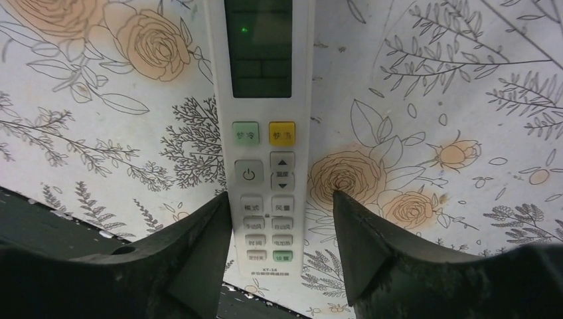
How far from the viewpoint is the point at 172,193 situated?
0.502ft

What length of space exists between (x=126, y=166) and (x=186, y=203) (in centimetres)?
3.5

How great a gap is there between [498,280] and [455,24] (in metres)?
0.10

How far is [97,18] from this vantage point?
109 mm

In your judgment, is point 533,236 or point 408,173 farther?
point 533,236

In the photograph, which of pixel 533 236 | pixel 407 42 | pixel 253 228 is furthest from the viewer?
pixel 533 236

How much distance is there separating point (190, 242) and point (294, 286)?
12.9cm

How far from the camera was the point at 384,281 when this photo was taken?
7.4cm

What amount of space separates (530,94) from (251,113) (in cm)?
11.9

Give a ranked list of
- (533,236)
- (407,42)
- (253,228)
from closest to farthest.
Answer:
(407,42) < (253,228) < (533,236)

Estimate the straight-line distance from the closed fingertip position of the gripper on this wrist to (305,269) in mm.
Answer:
62

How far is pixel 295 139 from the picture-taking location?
0.11 m

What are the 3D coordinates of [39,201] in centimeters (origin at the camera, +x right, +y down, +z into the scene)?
(-13.6, 2.1, 15.7)

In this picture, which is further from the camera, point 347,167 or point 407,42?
point 347,167

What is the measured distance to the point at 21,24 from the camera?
0.11 m

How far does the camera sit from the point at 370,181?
14.7 centimetres

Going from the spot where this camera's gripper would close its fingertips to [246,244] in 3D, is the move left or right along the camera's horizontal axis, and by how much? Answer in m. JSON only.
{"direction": "left", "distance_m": 0.018}

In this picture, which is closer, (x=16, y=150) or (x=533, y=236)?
(x=16, y=150)

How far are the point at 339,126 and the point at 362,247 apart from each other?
58mm

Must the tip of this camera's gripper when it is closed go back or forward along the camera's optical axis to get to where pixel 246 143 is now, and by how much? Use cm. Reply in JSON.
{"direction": "back", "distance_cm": 3.7}

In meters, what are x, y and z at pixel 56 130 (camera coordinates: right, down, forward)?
(-0.108, -0.015, 0.135)

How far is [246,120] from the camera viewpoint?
10.7 cm

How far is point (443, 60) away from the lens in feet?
0.38

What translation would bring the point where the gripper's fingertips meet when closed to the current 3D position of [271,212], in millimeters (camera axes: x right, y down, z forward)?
(-5, 5, -18)

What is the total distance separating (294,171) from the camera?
4.70 inches

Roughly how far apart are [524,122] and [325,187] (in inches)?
3.75

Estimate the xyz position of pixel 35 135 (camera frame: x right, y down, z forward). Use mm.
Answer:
(-119, -13, 136)
